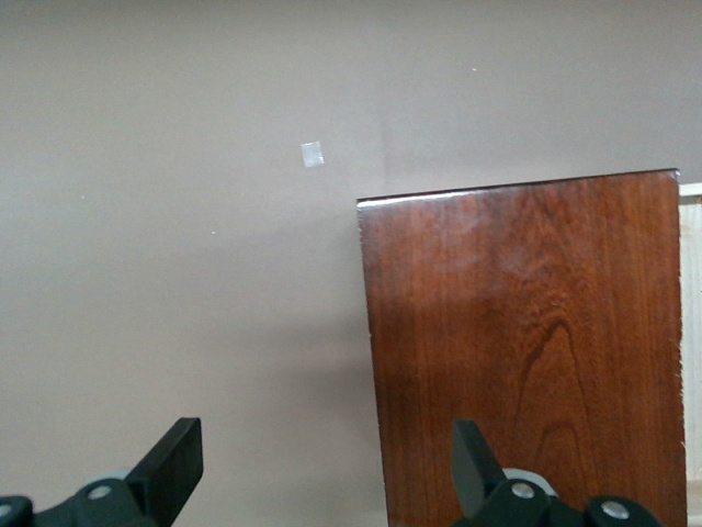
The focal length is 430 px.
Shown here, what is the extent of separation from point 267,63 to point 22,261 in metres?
0.427

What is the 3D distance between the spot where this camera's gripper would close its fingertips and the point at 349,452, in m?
0.462

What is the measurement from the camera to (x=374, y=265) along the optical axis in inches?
13.68

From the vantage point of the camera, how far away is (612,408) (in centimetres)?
35.2

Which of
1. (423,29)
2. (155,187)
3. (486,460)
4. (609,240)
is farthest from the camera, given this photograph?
(155,187)

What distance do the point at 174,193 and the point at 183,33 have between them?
0.202 m

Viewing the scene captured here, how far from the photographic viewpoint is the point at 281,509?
0.596 metres

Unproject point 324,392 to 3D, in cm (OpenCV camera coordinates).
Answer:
(-4.1, 16.9, 57.7)

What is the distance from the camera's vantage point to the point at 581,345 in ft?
1.140

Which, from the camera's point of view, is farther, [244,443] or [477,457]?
[244,443]

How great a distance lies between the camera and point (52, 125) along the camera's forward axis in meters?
0.554

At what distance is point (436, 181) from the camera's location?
0.543 metres

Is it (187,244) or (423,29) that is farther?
(187,244)

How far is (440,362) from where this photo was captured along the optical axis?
0.354m

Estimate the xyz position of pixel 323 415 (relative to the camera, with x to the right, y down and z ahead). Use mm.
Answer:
(-43, 201, 580)

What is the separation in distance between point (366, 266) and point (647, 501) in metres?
0.311

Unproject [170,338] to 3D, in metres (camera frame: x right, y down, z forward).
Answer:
(-0.251, 0.096, 0.578)

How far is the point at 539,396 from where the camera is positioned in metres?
0.353

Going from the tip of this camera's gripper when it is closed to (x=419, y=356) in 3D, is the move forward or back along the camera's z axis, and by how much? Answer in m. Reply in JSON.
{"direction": "forward", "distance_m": 0.189}

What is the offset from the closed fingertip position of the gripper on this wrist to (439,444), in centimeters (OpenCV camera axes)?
(8.3, 8.8, 19.7)

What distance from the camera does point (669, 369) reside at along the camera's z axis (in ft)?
1.138

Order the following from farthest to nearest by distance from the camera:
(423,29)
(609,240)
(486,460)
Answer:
(423,29) → (609,240) → (486,460)

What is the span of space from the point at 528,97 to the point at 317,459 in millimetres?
551

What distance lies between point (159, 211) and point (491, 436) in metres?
0.479

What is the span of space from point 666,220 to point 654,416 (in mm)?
163

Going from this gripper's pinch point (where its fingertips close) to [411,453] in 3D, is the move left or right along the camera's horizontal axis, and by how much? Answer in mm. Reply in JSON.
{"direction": "right", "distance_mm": 60}

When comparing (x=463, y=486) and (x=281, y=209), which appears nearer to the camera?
(x=463, y=486)
